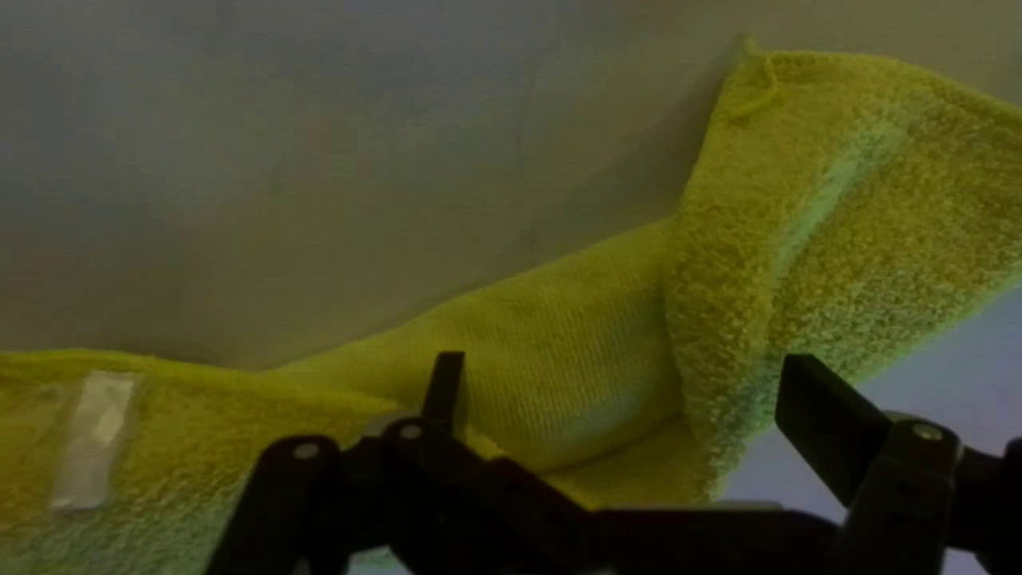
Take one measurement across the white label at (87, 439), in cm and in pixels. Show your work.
Physical span ≈ 1.4 cm
Opposite edges: (69, 434), (119, 448)
Span in the image = √((119 - 69)² + (448 - 434)²) = 52 px
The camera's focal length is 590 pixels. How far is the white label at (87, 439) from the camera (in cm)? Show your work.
Depth = focal length · physical span / span in the image = 590 · 1.4 / 52 = 15.9 cm
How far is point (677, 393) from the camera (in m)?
0.171
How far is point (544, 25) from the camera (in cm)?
16.1
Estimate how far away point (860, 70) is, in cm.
15.5
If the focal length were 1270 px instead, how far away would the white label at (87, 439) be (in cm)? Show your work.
Depth = focal length · physical span / span in the image = 1270 · 1.4 / 52 = 34.2 cm
